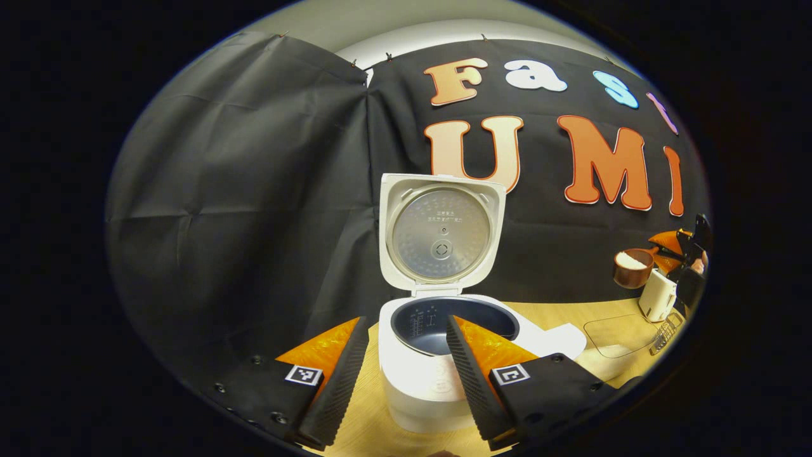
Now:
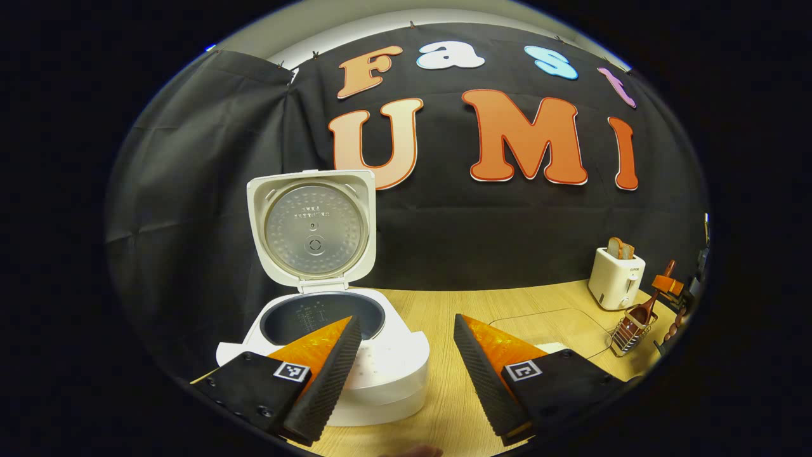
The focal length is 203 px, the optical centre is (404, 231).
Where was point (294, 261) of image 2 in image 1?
[415, 264]
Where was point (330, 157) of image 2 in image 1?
[427, 163]
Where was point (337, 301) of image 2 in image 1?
[453, 306]
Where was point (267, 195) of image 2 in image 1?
[402, 193]
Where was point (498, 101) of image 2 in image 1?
[586, 128]
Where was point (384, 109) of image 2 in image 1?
[485, 123]
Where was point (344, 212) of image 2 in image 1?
[475, 221]
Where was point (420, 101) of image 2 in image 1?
[520, 120]
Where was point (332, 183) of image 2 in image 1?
[469, 190]
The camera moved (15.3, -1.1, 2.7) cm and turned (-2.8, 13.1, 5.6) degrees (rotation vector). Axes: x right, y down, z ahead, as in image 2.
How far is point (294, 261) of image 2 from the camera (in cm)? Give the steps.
In image 1: (415, 264)
Lens distortion: too large to triangulate
Depth by eye: about 34.7 cm
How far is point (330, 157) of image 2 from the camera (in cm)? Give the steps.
In image 1: (427, 163)
Lens distortion: too large to triangulate
Depth by eye: about 63.9 cm
